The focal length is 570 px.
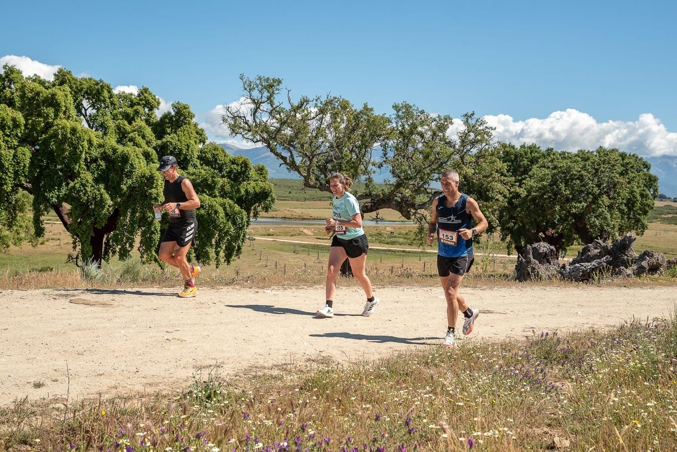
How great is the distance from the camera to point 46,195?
1977 centimetres

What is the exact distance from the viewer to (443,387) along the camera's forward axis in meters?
5.63

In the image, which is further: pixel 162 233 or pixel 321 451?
pixel 162 233

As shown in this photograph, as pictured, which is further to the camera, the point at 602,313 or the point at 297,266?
the point at 297,266

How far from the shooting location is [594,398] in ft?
16.7

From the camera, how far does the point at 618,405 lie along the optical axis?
485 centimetres

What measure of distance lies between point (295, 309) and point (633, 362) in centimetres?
546

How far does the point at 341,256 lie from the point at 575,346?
12.6 feet

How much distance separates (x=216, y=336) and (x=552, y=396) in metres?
4.23

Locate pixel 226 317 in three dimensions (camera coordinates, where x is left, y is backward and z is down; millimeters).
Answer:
(1741, -8844, 1424)

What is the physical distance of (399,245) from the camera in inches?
3100

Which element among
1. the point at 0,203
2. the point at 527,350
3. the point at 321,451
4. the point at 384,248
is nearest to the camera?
the point at 321,451

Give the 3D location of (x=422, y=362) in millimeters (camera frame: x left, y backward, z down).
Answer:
(-982, -6648, 1586)

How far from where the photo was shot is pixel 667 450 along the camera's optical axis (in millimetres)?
3953

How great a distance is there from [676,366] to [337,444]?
4.39m

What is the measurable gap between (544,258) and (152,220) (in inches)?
559

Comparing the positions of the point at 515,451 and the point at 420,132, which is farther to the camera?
the point at 420,132

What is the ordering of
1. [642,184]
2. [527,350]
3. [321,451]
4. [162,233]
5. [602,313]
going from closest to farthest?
1. [321,451]
2. [527,350]
3. [602,313]
4. [162,233]
5. [642,184]

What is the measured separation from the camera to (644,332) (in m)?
8.04

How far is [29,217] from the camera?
41188mm

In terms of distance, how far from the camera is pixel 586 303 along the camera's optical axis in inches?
466

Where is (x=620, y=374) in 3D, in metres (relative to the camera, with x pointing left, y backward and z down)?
(-2.98, -6.04, 1.57)

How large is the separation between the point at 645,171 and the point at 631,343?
40.2 meters
